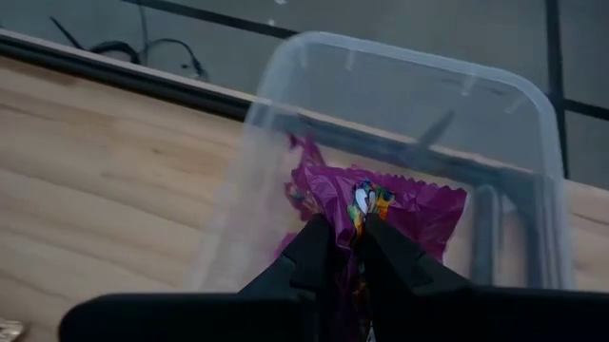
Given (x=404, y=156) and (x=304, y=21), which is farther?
(x=304, y=21)

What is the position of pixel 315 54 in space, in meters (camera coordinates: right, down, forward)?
(0.006, -0.084, 0.221)

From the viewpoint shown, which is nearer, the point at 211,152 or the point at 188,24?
the point at 211,152

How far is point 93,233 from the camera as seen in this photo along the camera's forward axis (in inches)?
11.99

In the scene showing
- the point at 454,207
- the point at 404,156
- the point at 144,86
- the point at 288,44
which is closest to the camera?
the point at 454,207

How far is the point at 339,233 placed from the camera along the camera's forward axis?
9.1 centimetres

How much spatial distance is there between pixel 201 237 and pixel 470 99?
0.268m

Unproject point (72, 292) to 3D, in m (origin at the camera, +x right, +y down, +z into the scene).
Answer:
(-0.215, 0.111, 0.281)

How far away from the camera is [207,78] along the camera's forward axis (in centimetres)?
145.8

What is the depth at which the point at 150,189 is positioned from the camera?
1.069 feet

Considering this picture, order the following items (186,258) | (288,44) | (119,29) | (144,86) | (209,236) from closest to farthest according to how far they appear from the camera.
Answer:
(209,236) → (288,44) → (186,258) → (144,86) → (119,29)

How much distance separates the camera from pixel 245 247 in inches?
11.96

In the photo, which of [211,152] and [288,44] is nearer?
[288,44]

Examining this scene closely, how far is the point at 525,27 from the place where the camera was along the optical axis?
5.584 ft

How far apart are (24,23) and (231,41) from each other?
1.078 m

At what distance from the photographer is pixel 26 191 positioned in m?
0.320

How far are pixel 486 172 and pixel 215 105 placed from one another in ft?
1.021

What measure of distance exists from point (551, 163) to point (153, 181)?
1.133ft

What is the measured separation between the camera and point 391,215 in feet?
0.348

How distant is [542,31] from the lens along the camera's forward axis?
168.7cm

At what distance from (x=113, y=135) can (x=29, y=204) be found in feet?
0.349

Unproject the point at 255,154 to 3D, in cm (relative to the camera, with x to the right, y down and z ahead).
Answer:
(-3.0, -1.0, 18.0)

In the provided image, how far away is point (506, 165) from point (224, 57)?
1.451m
